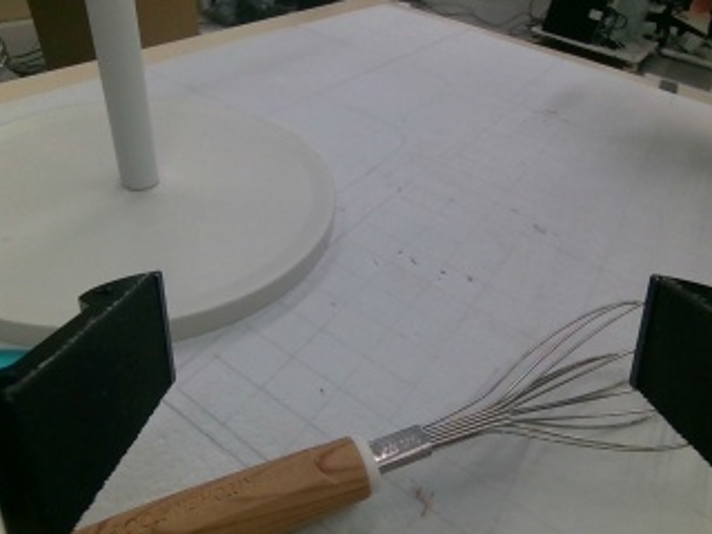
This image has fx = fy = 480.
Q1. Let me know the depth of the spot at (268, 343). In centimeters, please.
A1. Roughly 20.4 cm from the viewpoint.

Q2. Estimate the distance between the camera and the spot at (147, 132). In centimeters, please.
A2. It's about 24.3 cm away.

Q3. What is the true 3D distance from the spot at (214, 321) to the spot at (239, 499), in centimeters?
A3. ~8.4 cm

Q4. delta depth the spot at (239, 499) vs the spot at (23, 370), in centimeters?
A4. The spot at (239, 499) is 7.9 cm farther back.

